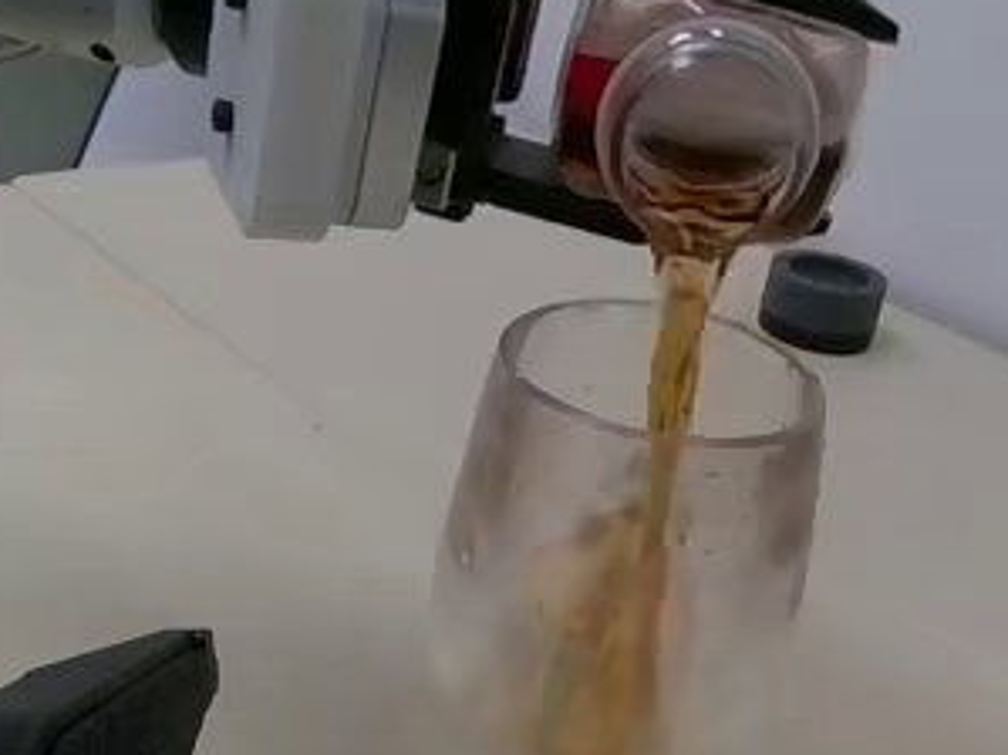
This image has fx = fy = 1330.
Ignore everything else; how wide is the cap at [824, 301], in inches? approximately 2.3 inches
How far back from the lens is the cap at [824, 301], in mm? approximately 678 millimetres
